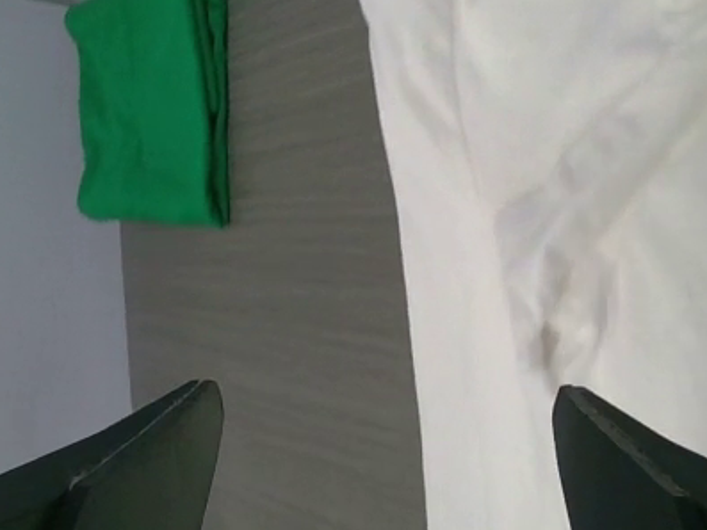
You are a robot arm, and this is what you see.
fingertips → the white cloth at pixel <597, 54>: 25 centimetres.
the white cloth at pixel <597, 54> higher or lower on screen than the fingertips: Higher.
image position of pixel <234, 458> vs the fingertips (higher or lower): Lower.
